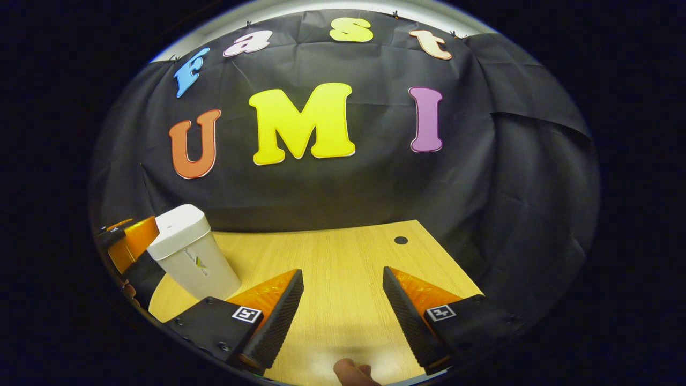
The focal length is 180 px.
- Tell me if the point at (342,209) is beyond 20 inches from the camera.
= yep
- the camera and the point at (303,258) less than 42 inches apart?
= yep
- Is the point at (406,159) less than 50 inches out from the lens?
= yep
- distance from camera to the point at (277,120) (inches)?
= 19.5
- Roughly how far is the point at (379,196) from the point at (277,120) in the actual scene (inches)?
= 19.7
- Please identify which of the point at (340,260) and the point at (482,227) is nearest the camera.
= point at (340,260)
- Measure how far the point at (340,260) and the point at (406,159) are from each other. Give it in inches.
= 19.0
